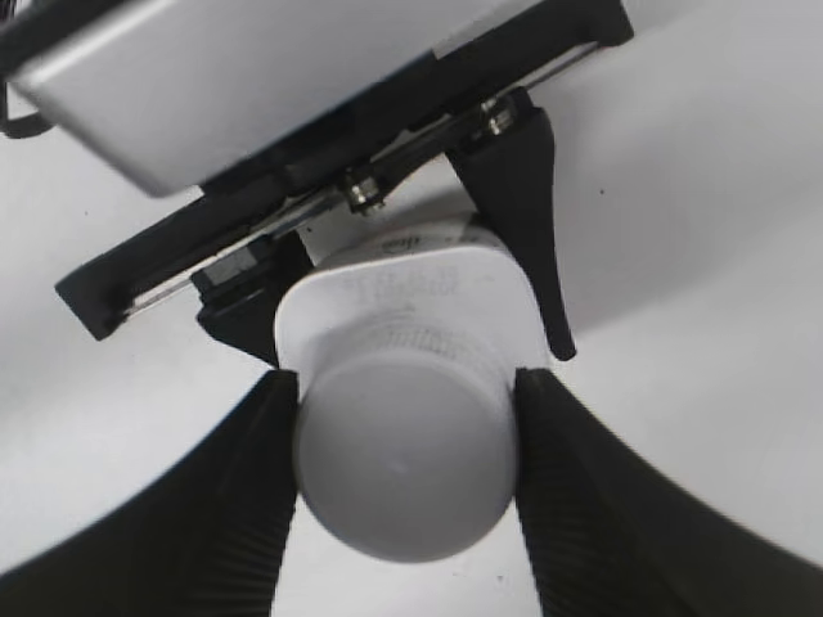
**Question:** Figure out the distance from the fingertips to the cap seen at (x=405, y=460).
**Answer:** About 0.020 metres from the cap seen at (x=405, y=460).

